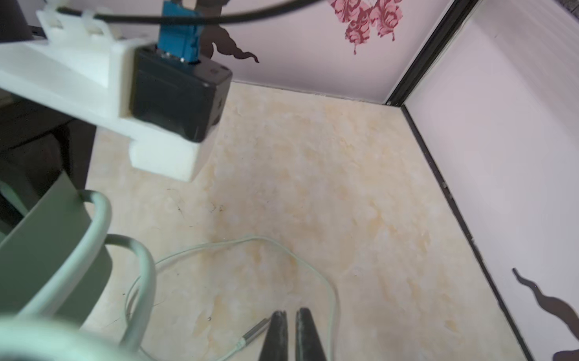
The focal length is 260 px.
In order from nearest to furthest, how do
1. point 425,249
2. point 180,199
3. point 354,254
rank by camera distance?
1. point 180,199
2. point 354,254
3. point 425,249

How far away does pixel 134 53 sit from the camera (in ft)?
0.312

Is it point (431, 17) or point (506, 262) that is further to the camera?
point (431, 17)

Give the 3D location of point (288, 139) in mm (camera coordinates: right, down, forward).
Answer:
(-3, -78, 521)

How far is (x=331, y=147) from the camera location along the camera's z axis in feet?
1.786

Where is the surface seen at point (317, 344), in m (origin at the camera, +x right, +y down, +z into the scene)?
(0.008, 0.043, 0.076)

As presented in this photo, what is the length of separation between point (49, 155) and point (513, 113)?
0.643 metres

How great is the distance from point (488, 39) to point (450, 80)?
0.322 ft

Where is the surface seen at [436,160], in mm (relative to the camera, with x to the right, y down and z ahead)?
(354, -48, 633)

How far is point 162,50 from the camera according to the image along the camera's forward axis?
0.100 meters

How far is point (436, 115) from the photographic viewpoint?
636mm

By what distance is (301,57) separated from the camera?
0.619 metres

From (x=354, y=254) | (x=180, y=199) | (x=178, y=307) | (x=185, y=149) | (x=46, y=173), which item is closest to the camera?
(x=185, y=149)

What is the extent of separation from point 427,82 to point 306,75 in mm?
307

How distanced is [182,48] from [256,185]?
34.9 cm

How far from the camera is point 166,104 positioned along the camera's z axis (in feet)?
0.329

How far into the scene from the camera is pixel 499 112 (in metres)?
0.504

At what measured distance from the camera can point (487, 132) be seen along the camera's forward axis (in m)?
0.523

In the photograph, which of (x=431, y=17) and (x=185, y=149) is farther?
(x=431, y=17)

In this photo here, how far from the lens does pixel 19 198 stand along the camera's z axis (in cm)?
12.5

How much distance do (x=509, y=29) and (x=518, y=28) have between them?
1.7 cm

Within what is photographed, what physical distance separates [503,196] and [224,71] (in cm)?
58.0

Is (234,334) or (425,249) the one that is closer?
(234,334)
